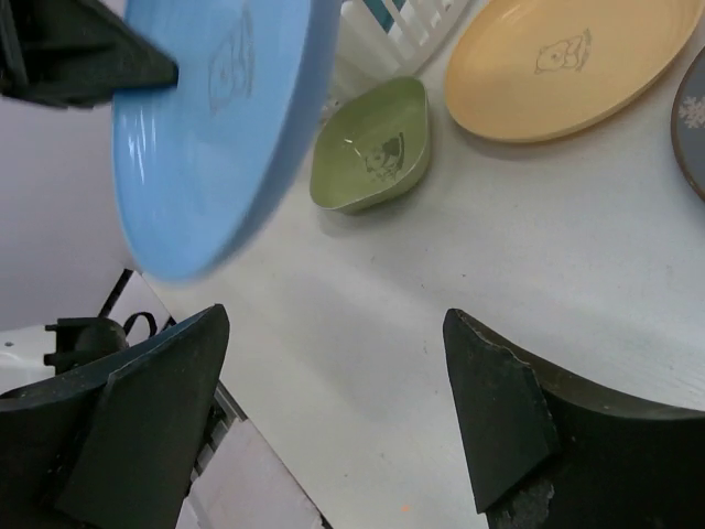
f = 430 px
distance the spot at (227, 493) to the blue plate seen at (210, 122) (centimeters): 36.1
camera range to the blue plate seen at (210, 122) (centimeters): 20.8
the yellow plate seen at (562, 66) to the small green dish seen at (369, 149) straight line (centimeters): 20.1
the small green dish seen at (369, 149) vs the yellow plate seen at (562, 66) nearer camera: yellow plate
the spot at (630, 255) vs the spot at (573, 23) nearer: spot at (630, 255)
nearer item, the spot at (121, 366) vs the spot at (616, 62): spot at (121, 366)
